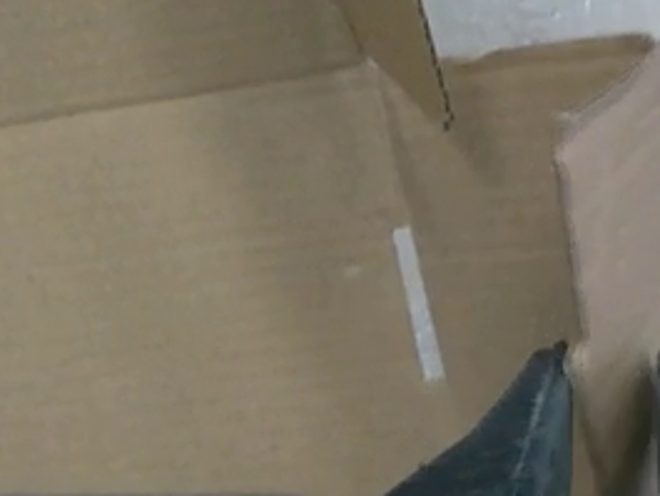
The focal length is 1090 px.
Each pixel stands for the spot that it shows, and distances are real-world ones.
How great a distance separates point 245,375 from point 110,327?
0.027m

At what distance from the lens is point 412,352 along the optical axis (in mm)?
217

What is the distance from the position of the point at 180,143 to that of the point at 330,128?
2.8 centimetres

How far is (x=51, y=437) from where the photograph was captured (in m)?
0.236

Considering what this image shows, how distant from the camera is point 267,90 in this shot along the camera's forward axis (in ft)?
0.689

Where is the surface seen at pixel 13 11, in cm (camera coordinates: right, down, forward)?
(-5.4, -4.3, 21.1)

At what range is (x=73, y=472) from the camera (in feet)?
0.776

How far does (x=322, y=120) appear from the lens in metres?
0.210

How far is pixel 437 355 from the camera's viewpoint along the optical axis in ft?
0.708

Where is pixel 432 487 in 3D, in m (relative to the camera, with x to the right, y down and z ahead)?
(0.009, 0.020, 0.093)

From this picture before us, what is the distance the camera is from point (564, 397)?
0.119 m

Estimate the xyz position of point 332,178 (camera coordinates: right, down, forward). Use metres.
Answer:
(0.001, -0.013, 0.212)

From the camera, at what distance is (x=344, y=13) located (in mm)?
204

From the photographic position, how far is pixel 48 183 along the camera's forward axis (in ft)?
0.733
